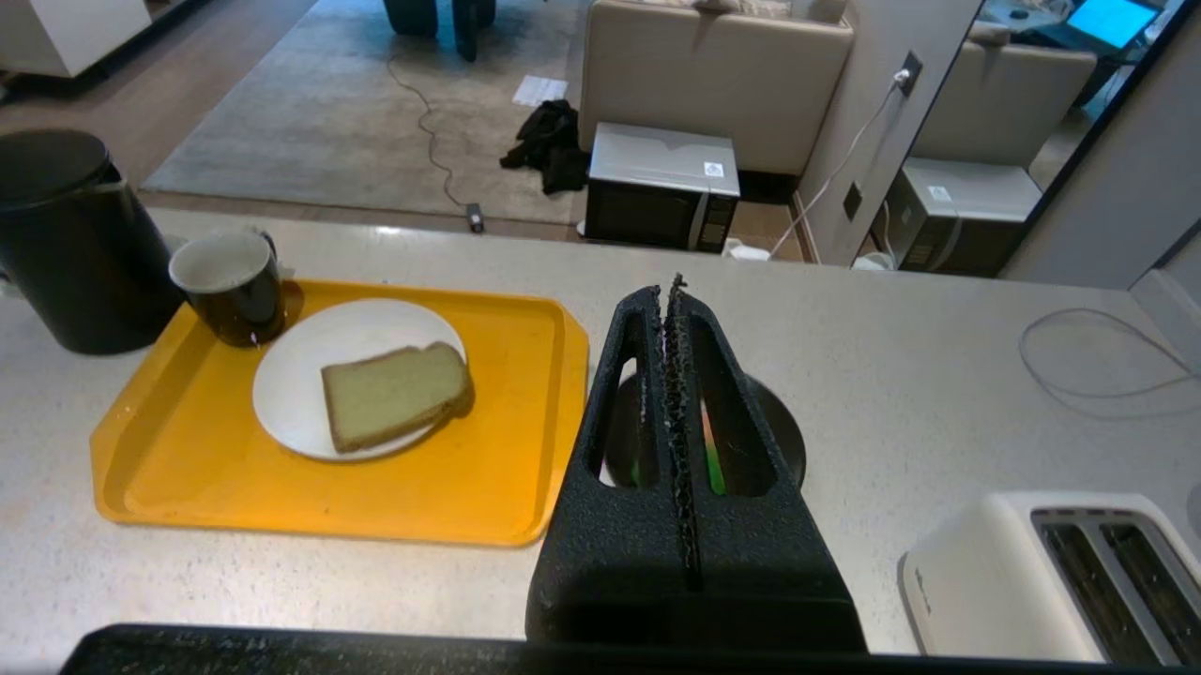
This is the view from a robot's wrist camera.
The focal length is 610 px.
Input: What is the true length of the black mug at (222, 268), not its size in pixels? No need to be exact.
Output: About 12 centimetres, I think.
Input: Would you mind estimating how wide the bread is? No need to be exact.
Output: 13 centimetres
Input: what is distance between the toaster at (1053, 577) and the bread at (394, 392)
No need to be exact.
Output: Estimated: 54 centimetres.
